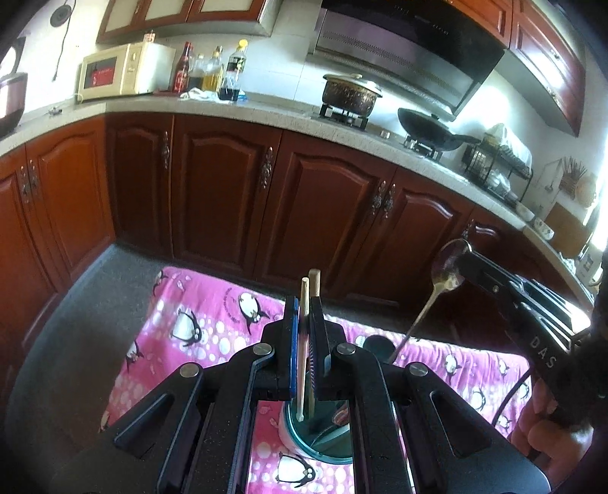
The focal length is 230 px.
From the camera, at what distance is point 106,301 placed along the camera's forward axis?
763 mm

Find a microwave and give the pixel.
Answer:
(121, 72)

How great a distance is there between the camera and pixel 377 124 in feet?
3.58

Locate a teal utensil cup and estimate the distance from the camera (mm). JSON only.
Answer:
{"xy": [319, 436], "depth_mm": 196}

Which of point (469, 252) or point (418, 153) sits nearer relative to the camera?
point (469, 252)

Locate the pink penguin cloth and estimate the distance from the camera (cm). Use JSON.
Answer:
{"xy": [198, 334], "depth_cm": 29.5}

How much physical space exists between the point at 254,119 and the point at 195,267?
0.73m

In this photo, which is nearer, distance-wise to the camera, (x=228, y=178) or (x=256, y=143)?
(x=256, y=143)

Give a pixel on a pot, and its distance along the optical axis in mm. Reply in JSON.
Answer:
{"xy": [351, 93], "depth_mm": 717}

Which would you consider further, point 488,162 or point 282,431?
point 488,162

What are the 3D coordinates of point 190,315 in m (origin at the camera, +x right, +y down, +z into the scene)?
(-0.163, 0.099, 0.310)

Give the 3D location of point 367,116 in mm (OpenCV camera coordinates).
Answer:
(277, -546, 826)

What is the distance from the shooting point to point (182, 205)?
0.85 metres

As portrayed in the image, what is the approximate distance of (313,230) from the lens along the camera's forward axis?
879 mm

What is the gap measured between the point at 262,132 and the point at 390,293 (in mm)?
883

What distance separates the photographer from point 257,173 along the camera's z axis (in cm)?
76.2

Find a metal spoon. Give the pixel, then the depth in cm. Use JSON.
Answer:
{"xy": [448, 262], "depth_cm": 14.0}

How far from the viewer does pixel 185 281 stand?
347mm

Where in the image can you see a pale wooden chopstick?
(303, 342)

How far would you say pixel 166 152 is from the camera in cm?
71.1

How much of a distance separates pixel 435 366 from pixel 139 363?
0.49 meters

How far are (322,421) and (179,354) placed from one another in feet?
0.68

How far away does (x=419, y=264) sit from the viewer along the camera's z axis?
36.59 inches
